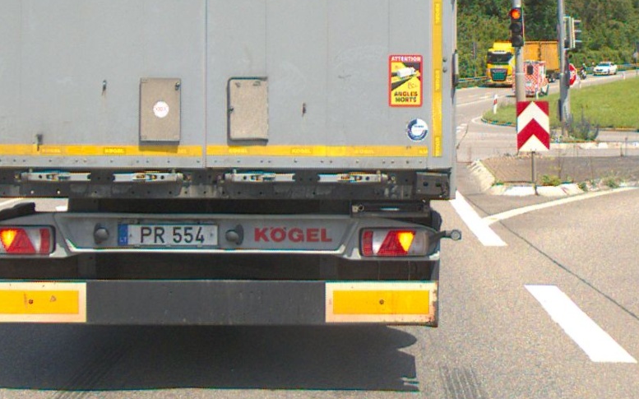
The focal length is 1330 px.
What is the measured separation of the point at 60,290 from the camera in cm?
694

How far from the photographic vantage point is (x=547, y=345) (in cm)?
818

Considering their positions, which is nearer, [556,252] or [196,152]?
[196,152]

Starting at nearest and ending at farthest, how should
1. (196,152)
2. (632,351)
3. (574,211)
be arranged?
1. (196,152)
2. (632,351)
3. (574,211)

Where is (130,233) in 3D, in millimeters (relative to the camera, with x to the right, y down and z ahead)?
(-973, 162, 6862)

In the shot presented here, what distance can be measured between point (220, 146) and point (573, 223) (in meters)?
10.1

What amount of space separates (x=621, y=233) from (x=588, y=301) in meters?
4.87

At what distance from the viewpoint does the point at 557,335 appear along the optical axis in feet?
27.9

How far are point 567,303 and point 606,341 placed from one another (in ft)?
5.17

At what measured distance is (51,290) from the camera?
6863mm

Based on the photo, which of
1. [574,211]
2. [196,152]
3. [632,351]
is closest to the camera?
[196,152]

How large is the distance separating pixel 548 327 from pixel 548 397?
6.56 feet

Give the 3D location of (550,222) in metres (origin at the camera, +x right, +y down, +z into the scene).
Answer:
(2.81, 0.26, 16.16)

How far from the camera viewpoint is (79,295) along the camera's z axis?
685 centimetres

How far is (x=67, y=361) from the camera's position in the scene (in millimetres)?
7259

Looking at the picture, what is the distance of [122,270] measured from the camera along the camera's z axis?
25.1 ft

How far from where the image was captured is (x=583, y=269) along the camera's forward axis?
11782 millimetres

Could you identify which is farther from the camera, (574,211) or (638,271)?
(574,211)

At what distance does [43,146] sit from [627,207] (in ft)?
40.8

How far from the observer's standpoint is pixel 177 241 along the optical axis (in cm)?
691

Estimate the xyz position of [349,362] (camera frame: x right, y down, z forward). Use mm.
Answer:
(160, 815, 7077)

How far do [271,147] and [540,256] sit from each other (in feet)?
21.8

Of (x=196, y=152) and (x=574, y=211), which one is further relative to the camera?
(x=574, y=211)
